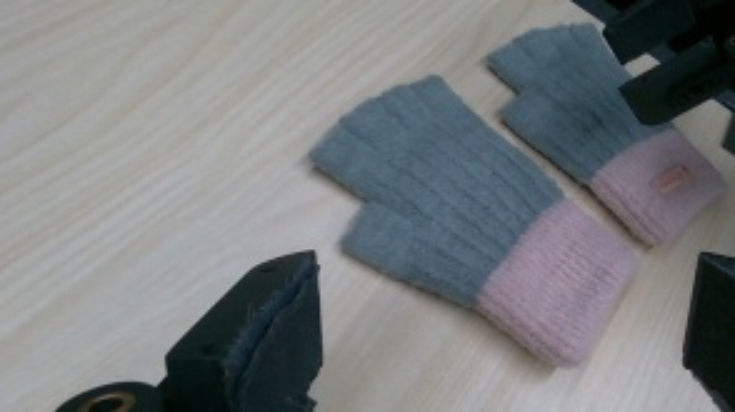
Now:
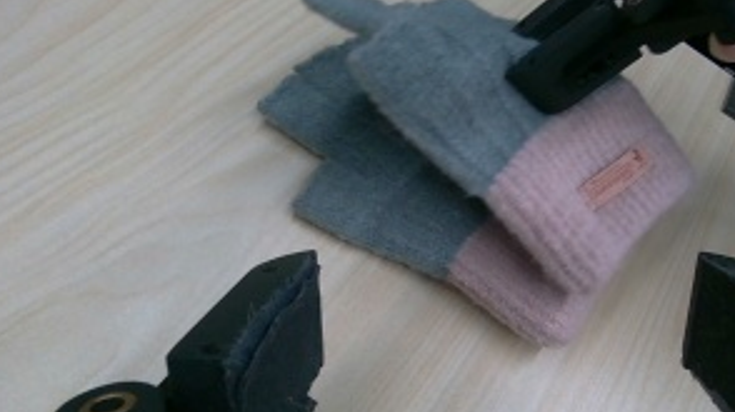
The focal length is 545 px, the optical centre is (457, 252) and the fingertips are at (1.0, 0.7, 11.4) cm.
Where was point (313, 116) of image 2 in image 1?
[357, 163]
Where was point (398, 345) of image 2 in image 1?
[434, 365]
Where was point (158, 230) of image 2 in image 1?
[227, 267]
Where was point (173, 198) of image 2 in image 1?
[240, 237]
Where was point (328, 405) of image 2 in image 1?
out of view
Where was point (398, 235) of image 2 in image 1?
[433, 269]
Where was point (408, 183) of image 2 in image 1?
[441, 222]
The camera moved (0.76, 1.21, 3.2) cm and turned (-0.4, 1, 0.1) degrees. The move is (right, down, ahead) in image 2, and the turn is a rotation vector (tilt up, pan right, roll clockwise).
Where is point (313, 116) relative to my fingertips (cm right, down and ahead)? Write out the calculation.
In image 1: (357, 163)
Lens distortion: small
Without the rotation = (357, 163) rotated by (0.4, -1, -0.1) degrees = (347, 159)
Disparity in y = 159 - 116 = 43 px
Pixels from centre = 159 - 252 = -93 px
Depth = (focal length × move down - pixels from centre × move ahead) / disparity = (545 × 1.21 - (-93) × 3.2) / 43 = (659.45 - (-297.6)) / 43 = 957.05 / 43 = 22.3 cm
Right of the camera = (x - centre x) × depth / focal length = (313 - 457) × 22.3 / 545 = -5.9 cm
Down from the camera = (y - centre y) × depth / focal length = (116 - 252) × 22.3 / 545 = -5.6 cm
Offset = (right, down, depth) - fingertips = (-5.9, -5.6, 22.3) - (1.0, 0.7, 11.4) = (-6.9, -6.3, 10.9) cm
Between the fingers? no
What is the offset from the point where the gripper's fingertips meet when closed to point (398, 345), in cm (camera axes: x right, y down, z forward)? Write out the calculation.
In image 1: (434, 365)
Lens distortion: small
Without the rotation = (434, 365) rotated by (0.4, -1, -0.1) degrees = (425, 361)
Disparity in x = 425 - 398 = 27 px
Pixels from centre = 425 - 457 = -32 px
Depth = (focal length × move right - pixels from centre × move ahead) / disparity = (545 × 0.76 - (-32) × 3.2) / 27 = (414.2 - (-102.4)) / 27 = 516.6 / 27 = 19.1 cm
Right of the camera = (x - centre x) × depth / focal length = (398 - 457) × 19.1 / 545 = -2.1 cm
Down from the camera = (y - centre y) × depth / focal length = (345 - 252) × 19.1 / 545 = 3.3 cm
Offset = (right, down, depth) - fingertips = (-2.1, 3.3, 19.1) - (1.0, 0.7, 11.4) = (-3.1, 2.6, 7.7) cm
Between the fingers? no
